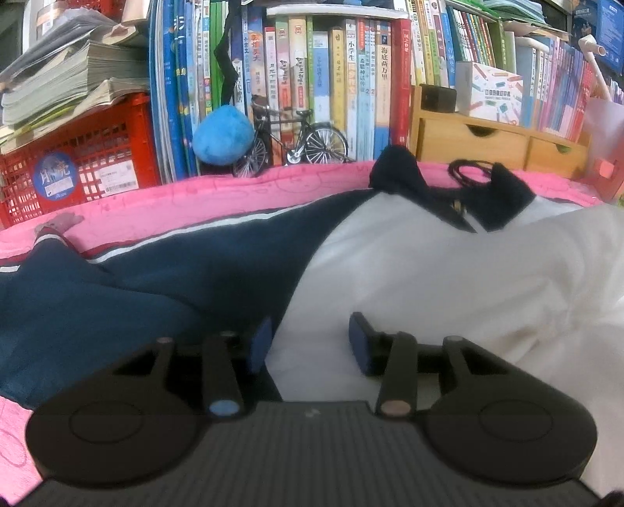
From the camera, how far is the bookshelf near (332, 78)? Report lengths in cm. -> 35.9 centimetres
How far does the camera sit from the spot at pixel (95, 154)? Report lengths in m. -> 0.294 metres
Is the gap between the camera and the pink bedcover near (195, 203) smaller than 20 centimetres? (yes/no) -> no
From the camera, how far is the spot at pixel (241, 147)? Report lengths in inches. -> 12.9 inches
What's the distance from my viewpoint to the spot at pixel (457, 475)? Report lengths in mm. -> 35 millimetres
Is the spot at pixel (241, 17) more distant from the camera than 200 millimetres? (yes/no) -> yes
